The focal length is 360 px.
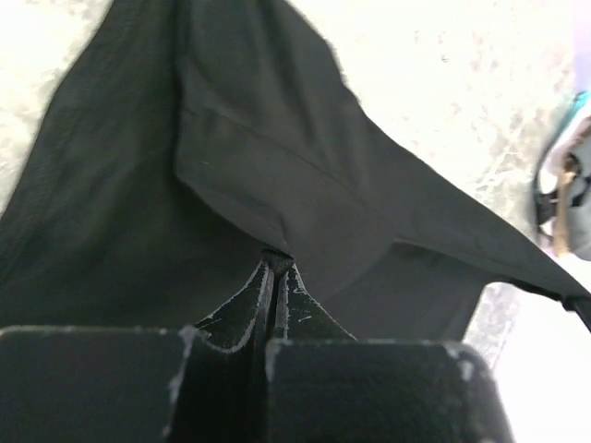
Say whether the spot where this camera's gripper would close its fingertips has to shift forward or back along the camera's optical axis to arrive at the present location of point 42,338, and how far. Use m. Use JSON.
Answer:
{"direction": "back", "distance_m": 0.116}

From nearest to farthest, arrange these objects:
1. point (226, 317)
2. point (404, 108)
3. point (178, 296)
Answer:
point (226, 317)
point (178, 296)
point (404, 108)

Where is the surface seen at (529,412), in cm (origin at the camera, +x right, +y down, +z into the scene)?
(44.0, 35.2, 66.7)

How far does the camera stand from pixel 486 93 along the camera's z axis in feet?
1.40

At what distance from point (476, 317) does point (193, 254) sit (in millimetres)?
528

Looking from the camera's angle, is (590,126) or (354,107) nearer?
(354,107)

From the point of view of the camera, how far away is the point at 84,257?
0.598ft

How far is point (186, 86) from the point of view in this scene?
0.19 metres

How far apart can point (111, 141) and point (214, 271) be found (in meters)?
0.09

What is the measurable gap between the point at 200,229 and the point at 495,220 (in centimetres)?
31.4

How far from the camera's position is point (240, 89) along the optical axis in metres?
0.20

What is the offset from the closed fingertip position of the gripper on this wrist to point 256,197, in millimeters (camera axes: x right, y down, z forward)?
(-17, -34, 68)

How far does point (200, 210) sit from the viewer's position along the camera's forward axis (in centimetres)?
20.6

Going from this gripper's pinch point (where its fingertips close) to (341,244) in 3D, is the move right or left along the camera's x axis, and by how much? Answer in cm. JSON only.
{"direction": "right", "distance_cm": 4.1}

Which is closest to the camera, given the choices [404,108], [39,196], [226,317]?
[226,317]

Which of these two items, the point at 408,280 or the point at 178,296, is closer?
the point at 178,296

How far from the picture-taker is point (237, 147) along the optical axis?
0.680ft

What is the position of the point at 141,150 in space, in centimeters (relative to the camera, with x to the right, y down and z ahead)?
(-8.1, -3.9, 19.1)

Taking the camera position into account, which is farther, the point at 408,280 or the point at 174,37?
the point at 408,280

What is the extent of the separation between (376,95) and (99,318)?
0.849ft

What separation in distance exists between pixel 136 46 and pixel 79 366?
0.19 meters

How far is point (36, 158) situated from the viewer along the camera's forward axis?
0.539ft

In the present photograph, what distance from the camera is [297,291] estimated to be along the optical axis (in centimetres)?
10.6

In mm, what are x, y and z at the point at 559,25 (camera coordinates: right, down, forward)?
(380, -285, 513)

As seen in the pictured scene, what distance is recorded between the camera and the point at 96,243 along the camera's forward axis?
0.605 ft

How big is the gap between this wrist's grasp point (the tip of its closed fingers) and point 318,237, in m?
0.11

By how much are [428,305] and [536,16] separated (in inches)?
15.72
